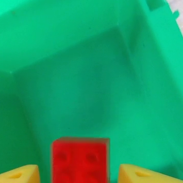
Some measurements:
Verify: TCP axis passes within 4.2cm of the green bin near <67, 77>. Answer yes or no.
yes
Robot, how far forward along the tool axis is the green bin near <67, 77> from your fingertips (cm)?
9cm
